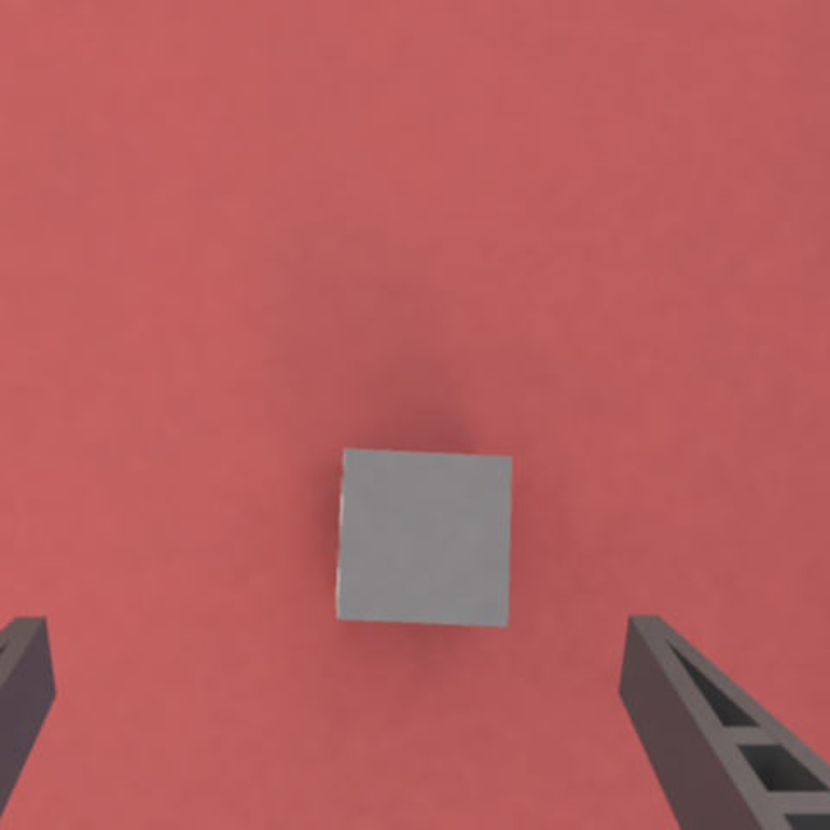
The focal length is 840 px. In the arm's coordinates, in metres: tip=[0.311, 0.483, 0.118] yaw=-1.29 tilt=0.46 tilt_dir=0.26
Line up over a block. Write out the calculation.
Block: pixel (424, 538)
Going straight down, the gripper lands at: (333, 585)
Offset right in the image ≈ 0.024 m
Offset up in the image ≈ 0.017 m
Image right, in the arm's axes = (cos(yaw), sin(yaw)) = (cos(-1.29), sin(-1.29)) = (0.277, -0.961)
Image up, in the arm's axes = (-sin(yaw), cos(yaw)) = (0.961, 0.277)
Move = offset right × image right + offset up × image up = 0.024 × (0.277, -0.961) + 0.017 × (0.961, 0.277) = (0.023, -0.018) m
Goal = tip + move = (0.311, 0.483) + (0.023, -0.018) = (0.334, 0.465) m
Distance to move = √(0.023² + (-0.018)²) = 0.029 m
Already lined up (within 0.02 m)? 0.029 ≥ 0.02, so no
